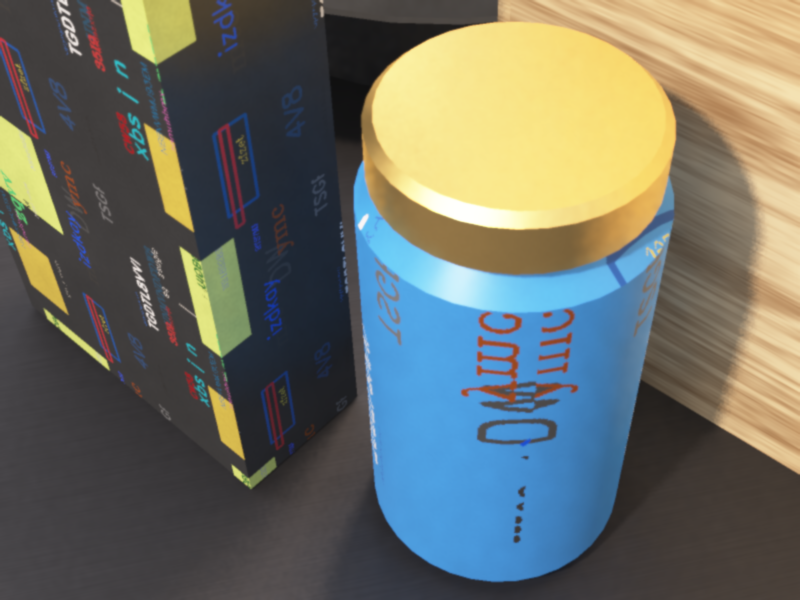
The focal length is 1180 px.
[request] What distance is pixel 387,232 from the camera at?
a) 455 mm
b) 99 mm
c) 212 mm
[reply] c
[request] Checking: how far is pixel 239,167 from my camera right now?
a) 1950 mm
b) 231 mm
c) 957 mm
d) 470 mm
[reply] b
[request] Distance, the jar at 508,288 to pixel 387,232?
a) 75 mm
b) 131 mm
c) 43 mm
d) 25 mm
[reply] d
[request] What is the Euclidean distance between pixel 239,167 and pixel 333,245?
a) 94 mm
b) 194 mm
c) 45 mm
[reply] c
